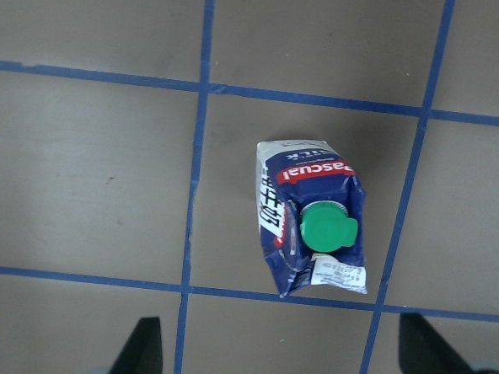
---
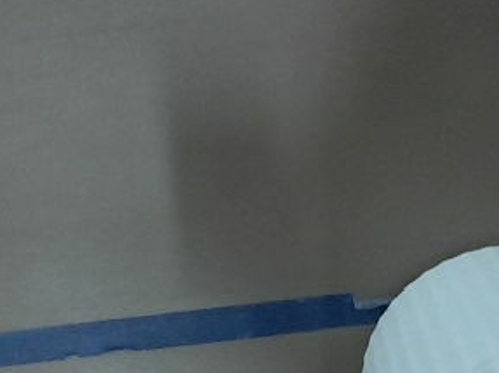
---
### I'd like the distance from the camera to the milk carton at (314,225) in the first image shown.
25.0 cm

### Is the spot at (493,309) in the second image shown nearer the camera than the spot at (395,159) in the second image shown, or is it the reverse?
the spot at (493,309) in the second image shown

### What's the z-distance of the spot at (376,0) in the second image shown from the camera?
18.9 cm

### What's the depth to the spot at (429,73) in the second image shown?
19.3 cm

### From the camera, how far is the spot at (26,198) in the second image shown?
20.4 cm

